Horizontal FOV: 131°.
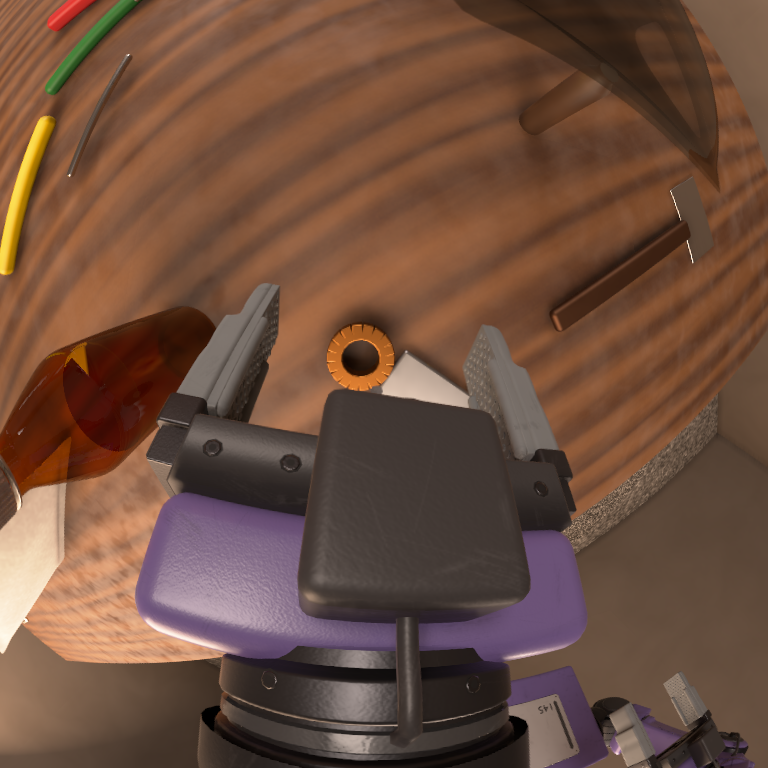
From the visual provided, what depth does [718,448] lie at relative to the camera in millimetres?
1315

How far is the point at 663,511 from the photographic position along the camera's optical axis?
4.433 ft

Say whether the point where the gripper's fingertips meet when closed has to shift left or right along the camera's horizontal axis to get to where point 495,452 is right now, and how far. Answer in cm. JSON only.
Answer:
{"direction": "right", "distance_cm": 2.1}

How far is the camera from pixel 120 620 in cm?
41.4

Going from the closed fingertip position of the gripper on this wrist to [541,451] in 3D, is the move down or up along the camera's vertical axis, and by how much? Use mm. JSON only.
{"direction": "down", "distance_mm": 48}

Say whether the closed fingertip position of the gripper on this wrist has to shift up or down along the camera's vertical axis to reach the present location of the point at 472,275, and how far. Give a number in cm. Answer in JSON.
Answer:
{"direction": "up", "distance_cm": 5.9}

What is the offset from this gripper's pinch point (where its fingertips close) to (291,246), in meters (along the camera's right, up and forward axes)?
(-0.067, 0.077, 0.075)

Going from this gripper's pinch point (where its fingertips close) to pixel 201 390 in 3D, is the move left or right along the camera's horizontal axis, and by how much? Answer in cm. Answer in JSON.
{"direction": "left", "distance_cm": 5.0}

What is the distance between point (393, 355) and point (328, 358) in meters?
0.049

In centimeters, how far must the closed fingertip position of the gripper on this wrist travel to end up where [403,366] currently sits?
11.1

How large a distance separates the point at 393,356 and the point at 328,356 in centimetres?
4.9

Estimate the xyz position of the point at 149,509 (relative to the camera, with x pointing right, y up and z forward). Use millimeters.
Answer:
(-277, -148, 308)

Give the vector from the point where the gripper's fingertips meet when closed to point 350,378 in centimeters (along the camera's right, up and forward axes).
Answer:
(-2.3, -2.2, 10.0)

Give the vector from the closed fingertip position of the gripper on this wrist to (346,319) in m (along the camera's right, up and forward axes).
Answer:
(-0.026, 0.023, 0.098)

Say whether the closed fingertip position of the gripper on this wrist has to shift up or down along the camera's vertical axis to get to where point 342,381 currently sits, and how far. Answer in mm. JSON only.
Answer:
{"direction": "down", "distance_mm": 25}

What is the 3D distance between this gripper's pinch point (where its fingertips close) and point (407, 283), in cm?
10.7

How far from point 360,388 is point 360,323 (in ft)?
0.165

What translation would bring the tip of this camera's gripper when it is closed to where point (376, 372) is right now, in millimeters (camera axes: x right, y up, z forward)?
(-3, -18, 100)

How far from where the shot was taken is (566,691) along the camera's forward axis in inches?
15.09

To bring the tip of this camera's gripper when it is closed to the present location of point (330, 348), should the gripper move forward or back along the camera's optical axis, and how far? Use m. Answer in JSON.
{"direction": "forward", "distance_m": 0.091}
